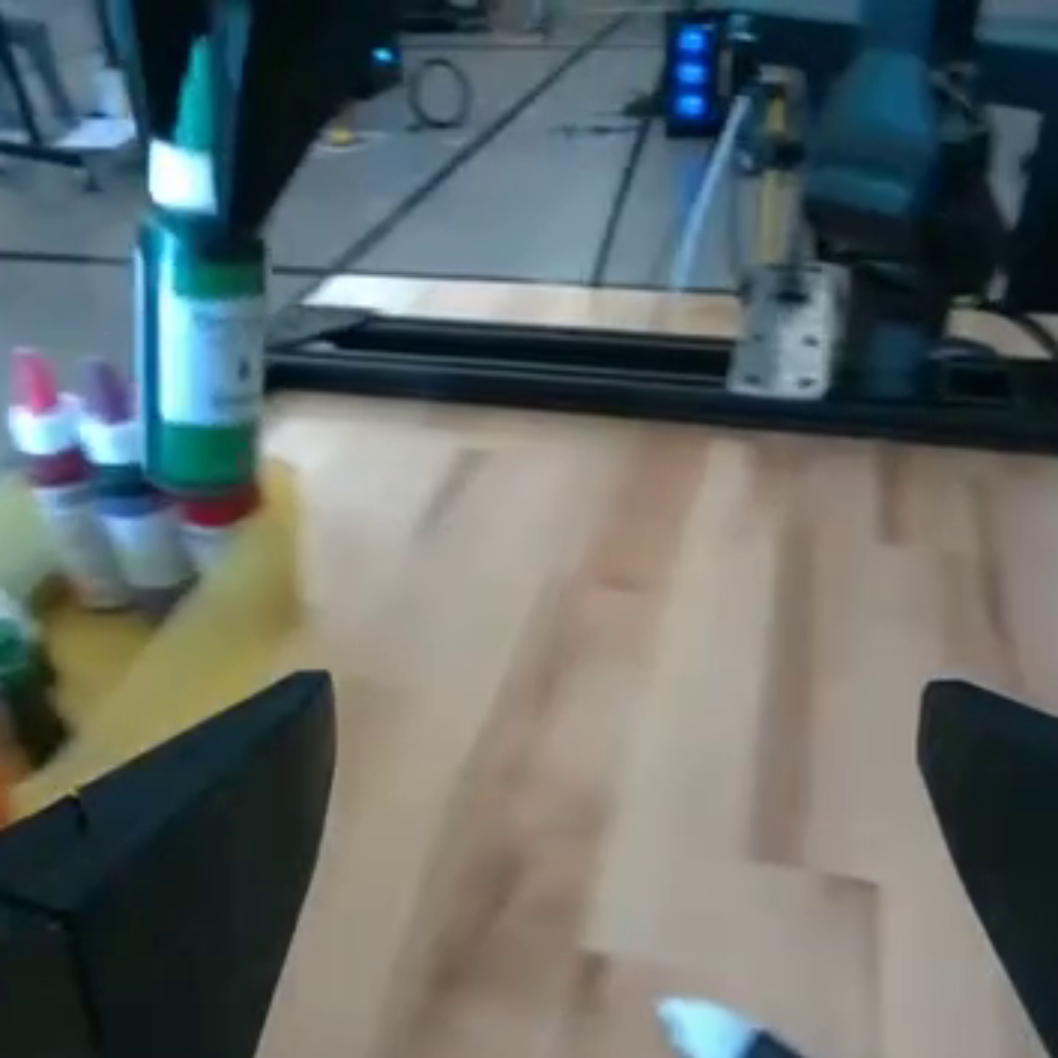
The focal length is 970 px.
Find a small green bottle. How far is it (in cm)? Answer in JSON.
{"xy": [198, 264], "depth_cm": 25.8}
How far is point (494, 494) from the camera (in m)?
0.499
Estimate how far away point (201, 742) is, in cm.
8.5
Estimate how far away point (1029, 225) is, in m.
0.740
